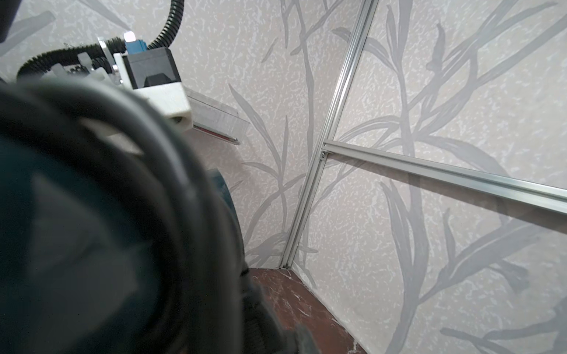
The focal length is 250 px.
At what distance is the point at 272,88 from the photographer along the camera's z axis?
706mm

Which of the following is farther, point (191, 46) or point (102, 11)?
point (191, 46)

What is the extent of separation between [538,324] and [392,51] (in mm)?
600

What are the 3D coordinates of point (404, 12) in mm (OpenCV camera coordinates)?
(303, -390, 701)

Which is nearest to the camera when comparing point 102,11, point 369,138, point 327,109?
point 102,11

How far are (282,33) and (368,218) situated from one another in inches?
19.90

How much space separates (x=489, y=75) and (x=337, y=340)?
1.873ft

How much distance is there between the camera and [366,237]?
2.105 ft

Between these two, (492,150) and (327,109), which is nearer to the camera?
(492,150)

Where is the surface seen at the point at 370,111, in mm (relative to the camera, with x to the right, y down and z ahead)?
(230, -163, 718)

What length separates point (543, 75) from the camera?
1.500 feet

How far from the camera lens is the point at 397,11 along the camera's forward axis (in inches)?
28.22

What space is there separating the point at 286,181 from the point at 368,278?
13.53 inches

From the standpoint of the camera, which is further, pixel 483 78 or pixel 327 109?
pixel 327 109

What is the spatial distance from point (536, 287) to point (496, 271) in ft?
0.15

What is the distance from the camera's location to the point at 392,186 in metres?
0.62

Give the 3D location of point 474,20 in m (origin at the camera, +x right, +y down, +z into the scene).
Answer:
(0.376, -0.288, 0.561)

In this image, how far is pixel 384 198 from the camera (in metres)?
0.63

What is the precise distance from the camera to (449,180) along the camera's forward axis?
489mm

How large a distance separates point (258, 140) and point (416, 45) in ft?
1.44

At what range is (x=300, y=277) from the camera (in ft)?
2.61

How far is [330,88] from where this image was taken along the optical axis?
0.80 metres

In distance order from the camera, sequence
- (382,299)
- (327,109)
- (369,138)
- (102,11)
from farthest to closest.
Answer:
(327,109) → (369,138) → (382,299) → (102,11)
